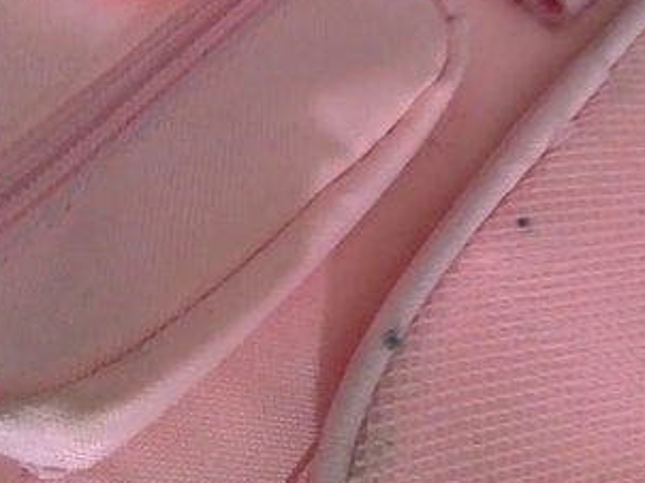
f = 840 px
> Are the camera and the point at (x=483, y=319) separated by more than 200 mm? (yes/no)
No
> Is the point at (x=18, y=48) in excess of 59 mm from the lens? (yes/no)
Yes
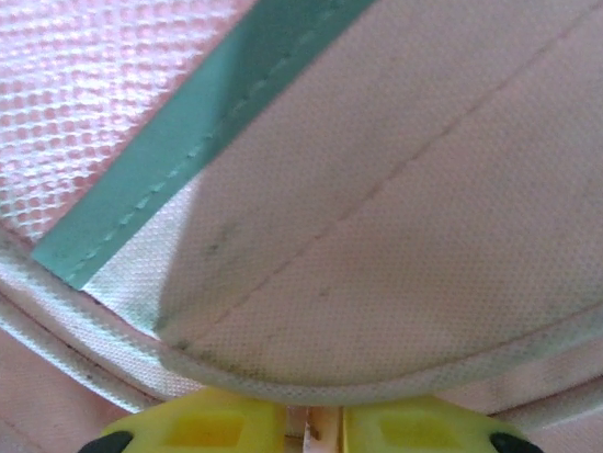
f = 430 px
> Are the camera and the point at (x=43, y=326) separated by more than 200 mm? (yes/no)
No
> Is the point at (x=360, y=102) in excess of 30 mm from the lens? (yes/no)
Yes
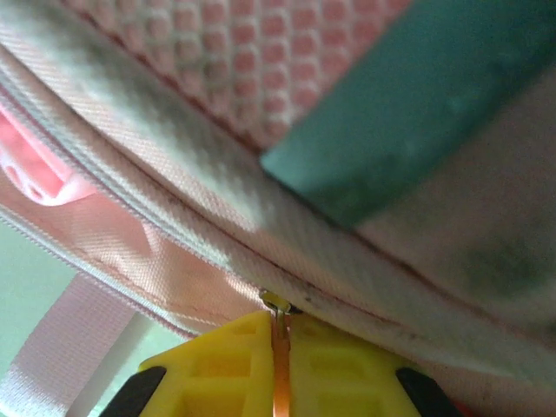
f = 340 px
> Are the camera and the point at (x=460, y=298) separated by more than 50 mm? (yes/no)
Yes
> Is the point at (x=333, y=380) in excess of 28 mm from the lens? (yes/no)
Yes
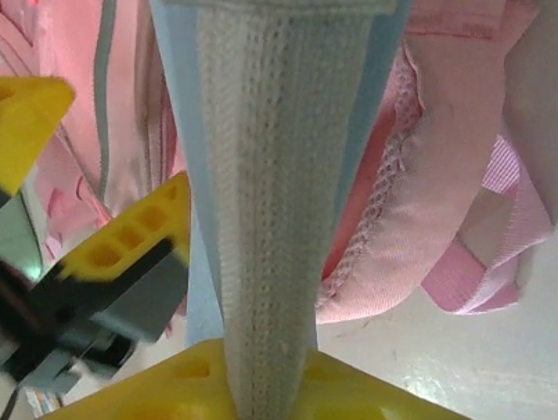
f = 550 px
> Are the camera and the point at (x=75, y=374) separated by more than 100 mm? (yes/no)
Yes
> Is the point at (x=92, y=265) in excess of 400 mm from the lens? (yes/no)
No
